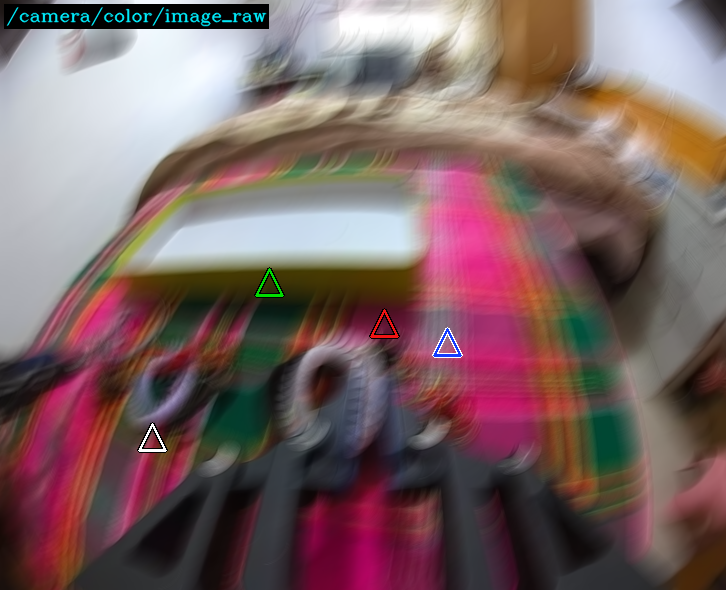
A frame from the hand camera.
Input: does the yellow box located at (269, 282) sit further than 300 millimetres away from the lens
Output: No
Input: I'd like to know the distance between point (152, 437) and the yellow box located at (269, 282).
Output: Just about 130 millimetres.
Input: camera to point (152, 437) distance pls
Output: 126 millimetres, roughly.
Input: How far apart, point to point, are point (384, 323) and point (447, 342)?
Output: Best guess: 40 millimetres.
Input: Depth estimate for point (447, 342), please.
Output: I'd say 164 millimetres.
